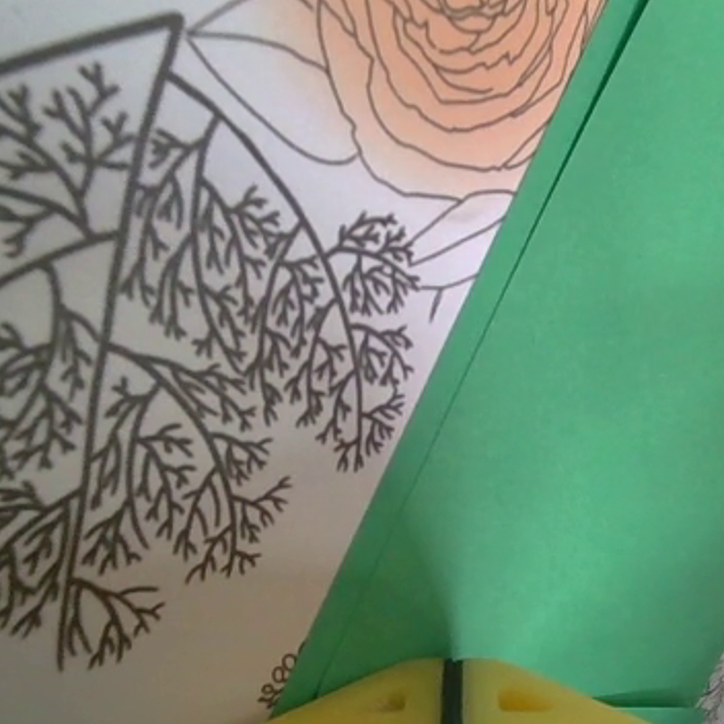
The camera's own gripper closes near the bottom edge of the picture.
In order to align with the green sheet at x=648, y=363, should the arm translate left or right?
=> right
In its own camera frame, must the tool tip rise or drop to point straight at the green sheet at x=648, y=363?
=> up
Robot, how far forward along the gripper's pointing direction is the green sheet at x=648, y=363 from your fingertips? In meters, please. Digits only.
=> 0.025
